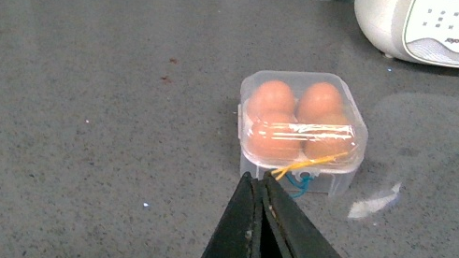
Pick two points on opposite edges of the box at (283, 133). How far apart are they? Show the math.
Real span ≈ 10.1 cm
Endpoints: (238, 133), (366, 133)
Apparent span = 366 − 238 = 128 px
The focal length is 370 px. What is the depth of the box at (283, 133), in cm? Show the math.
Distance = focal length × real span / apparent span = 370 × 10.1 / 128 = 29.2 cm
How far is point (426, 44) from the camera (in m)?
0.470
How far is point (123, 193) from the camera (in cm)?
30.3
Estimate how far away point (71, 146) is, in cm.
34.4
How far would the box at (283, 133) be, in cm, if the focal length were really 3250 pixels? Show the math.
Distance = focal length × real span / apparent span = 3250 × 10.1 / 128 = 256.4 cm
